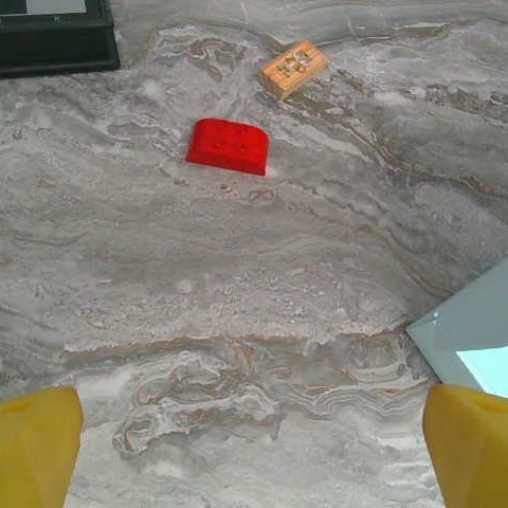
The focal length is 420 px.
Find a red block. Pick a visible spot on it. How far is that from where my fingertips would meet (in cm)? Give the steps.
Where the fingertips would meet: pixel (251, 410), depth ≈ 9.3 cm
Red block: pixel (222, 143), depth ≈ 31.6 cm
Ahead = object depth - fingertip depth = 31.6 - 9.3 = 22.3 cm
Right of the fingertips ≈ -1.9 cm
Down from the fingertips ≈ -12.0 cm
Total distance = sqrt(ahead^2 + right^2 + down^2) = sqrt(22.3^2 + (-1.9)^2 + (-12.0)^2) = 25.4 cm
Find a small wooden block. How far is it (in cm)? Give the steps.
Pixel: (297, 66)
Edge pixels: (282, 54), (303, 84)
Size in the image = sqrt((303 - 282)^2 + (84 - 54)^2) = 37 px
Real size ≈ 3.2 cm
Depth = focal length * real size / size in the image = 420 * 3.2 / 37 = 36.3 cm
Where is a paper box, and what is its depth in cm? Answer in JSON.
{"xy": [502, 339], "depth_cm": 20.1}
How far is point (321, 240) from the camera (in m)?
0.32
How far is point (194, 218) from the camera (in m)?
0.31
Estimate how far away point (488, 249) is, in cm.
34.6
